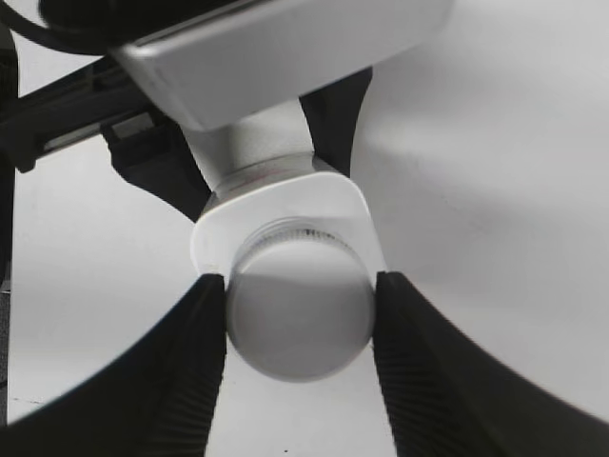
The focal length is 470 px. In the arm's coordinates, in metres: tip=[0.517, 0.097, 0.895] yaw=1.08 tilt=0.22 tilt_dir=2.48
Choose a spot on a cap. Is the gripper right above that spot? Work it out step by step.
Cap: at (300, 308)
Where the gripper would land: (302, 309)
Offset right in the picture: about 0.000 m
Offset up in the picture: about 0.002 m
Picture right, in the arm's axes = (cos(yaw), sin(yaw)) = (cos(1.08), sin(1.08)) = (0.471, 0.882)
Picture up, in the arm's axes = (-sin(yaw), cos(yaw)) = (-0.882, 0.471)
Move = offset right * picture right + offset up * picture up = 0.000 * (0.471, 0.882) + 0.002 * (-0.882, 0.471) = (-0.002, 0.001) m
Target = tip + move = (0.517, 0.097) + (-0.002, 0.001) = (0.515, 0.098) m
Length of the move = sqrt((-0.002)^2 + 0.001^2) = 0.002 m
Lined up (within 0.02 m)? 0.002 < 0.02, so yes
